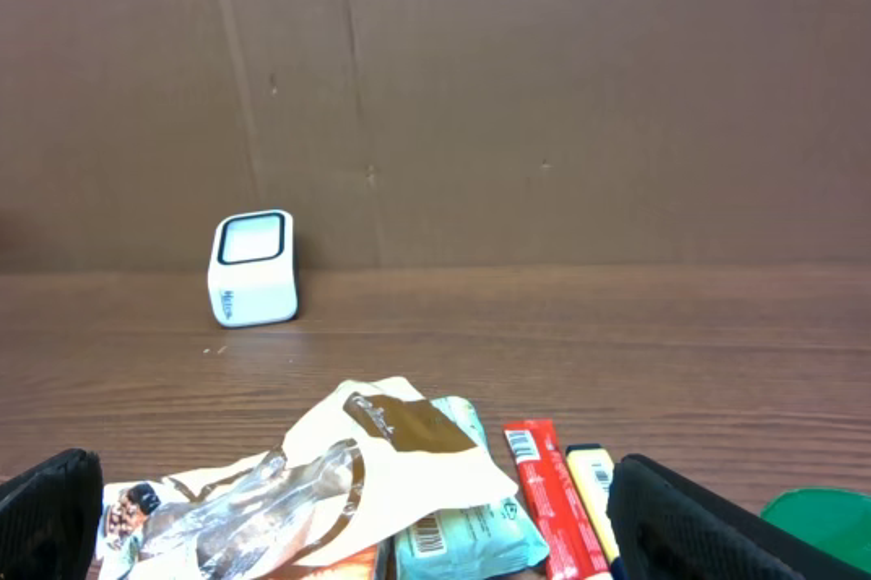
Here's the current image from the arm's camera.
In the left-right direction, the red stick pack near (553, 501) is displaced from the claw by 4.3 in to the right.
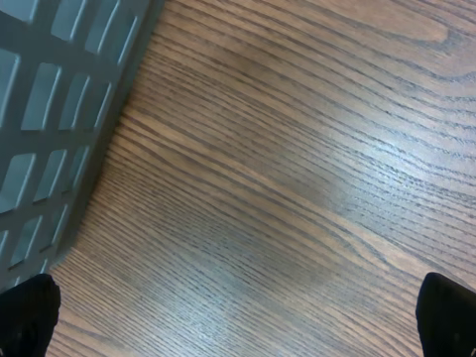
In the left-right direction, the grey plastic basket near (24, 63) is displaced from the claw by 2.7 in to the left.
